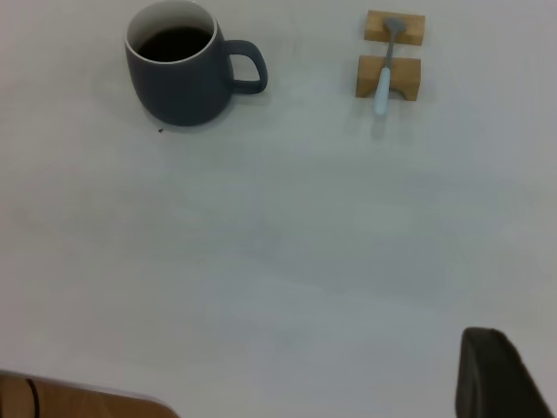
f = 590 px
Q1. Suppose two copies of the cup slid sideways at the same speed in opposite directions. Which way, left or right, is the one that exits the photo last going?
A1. right

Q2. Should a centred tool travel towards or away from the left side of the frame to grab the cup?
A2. towards

